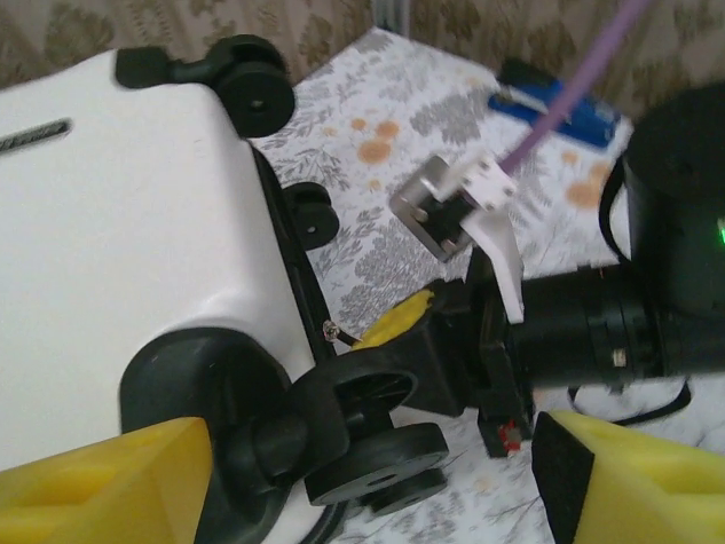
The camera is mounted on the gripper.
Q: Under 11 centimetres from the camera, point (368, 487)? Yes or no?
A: no
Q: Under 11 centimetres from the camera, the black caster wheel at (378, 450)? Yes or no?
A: no
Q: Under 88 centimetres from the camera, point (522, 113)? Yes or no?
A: yes
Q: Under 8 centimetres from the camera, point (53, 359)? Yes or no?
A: no
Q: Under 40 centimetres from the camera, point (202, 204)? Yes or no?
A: yes
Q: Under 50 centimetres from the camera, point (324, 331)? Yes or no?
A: yes
